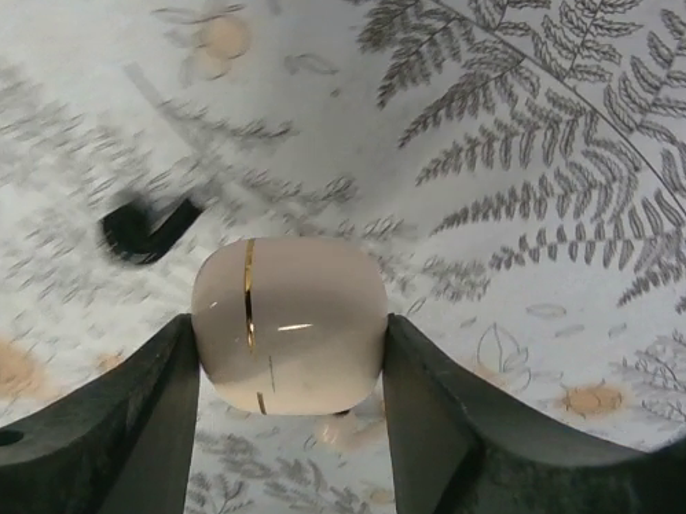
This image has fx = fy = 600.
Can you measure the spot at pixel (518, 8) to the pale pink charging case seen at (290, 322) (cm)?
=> 8.4
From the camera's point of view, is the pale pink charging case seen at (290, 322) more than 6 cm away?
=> Yes.
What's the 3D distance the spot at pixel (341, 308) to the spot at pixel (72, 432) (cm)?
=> 6.2
